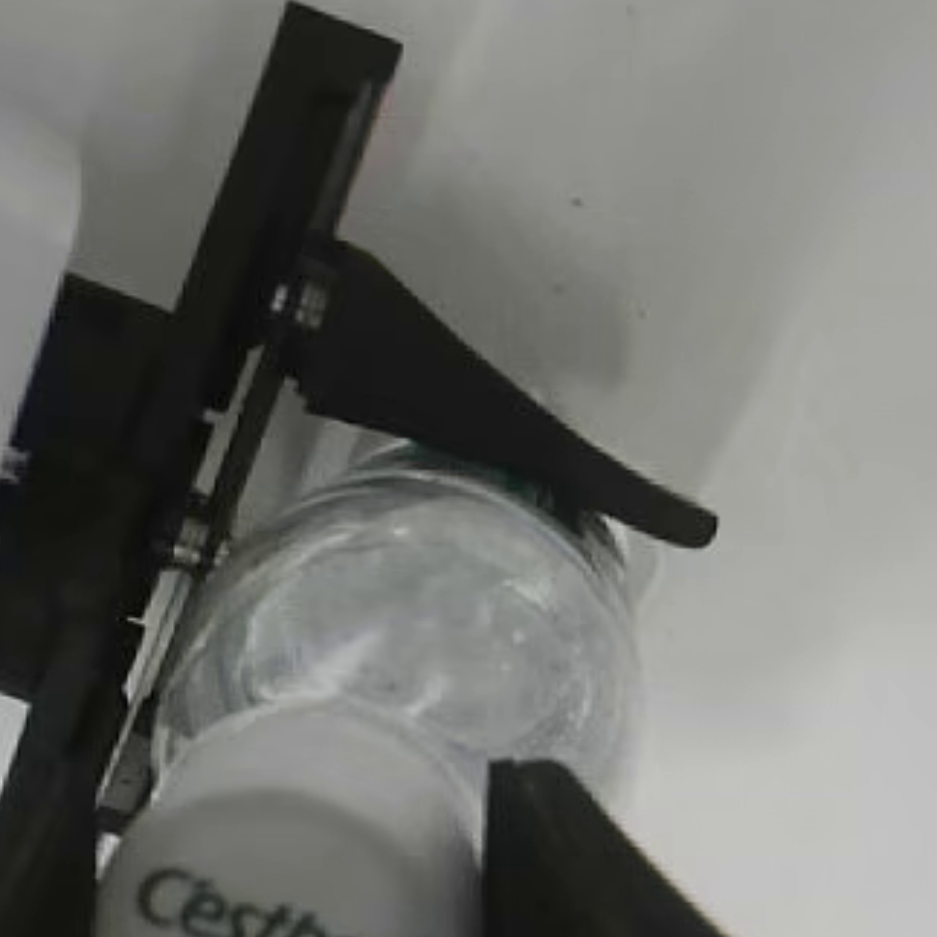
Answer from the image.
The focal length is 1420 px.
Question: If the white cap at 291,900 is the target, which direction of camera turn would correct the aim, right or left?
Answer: left

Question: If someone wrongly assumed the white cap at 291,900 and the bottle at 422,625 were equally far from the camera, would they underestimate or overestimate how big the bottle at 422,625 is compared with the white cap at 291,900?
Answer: underestimate

